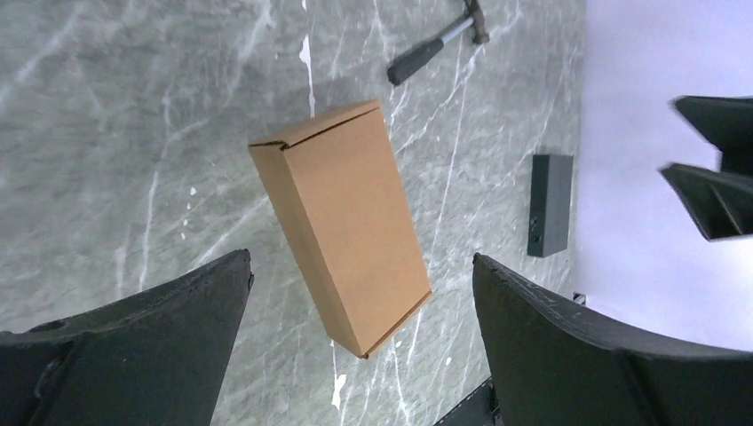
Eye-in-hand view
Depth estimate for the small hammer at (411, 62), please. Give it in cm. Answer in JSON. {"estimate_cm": 36.4}
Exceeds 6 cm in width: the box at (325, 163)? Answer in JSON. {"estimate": true}
